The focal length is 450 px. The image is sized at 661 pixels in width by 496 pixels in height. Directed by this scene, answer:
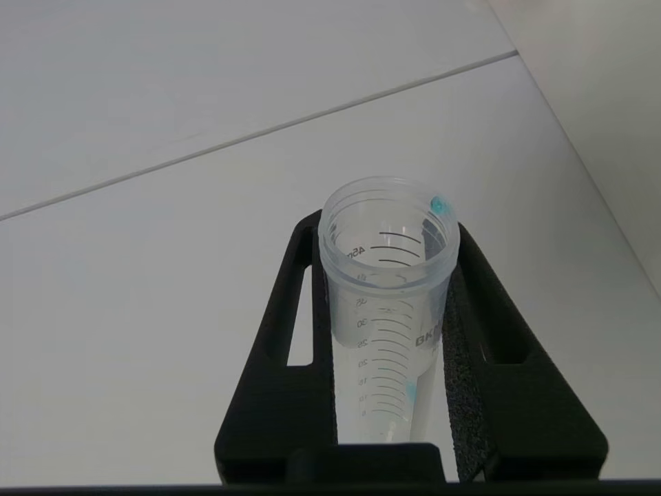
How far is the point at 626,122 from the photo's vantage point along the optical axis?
302 millimetres

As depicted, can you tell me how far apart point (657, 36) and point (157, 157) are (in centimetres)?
36.9

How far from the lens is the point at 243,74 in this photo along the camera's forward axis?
0.403 meters

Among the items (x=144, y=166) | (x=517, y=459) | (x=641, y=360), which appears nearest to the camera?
(x=517, y=459)

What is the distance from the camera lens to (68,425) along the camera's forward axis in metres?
0.323

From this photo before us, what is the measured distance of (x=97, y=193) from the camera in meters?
0.379

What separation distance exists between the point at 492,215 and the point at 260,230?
0.599 feet

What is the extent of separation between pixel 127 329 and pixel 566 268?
33.2 centimetres

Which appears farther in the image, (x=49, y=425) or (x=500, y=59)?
(x=500, y=59)

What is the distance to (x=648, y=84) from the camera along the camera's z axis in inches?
10.70

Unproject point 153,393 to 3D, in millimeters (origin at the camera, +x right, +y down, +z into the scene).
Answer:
(-128, 106, 326)

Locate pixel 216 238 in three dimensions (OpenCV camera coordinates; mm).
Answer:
(-91, -8, 358)

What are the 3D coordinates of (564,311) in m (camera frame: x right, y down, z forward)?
(0.167, 0.046, 0.311)

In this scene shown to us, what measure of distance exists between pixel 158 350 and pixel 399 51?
0.325m

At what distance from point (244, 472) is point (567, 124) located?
377mm

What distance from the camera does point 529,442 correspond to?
0.208 ft

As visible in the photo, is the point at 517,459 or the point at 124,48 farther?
the point at 124,48

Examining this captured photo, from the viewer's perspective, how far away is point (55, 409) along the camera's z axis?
328mm

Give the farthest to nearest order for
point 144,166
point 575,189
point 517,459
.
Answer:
point 144,166 > point 575,189 > point 517,459

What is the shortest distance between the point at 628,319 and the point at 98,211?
1.369 ft

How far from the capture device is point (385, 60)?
39.6 centimetres

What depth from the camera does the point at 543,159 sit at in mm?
351

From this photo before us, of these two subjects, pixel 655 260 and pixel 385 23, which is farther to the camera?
pixel 385 23
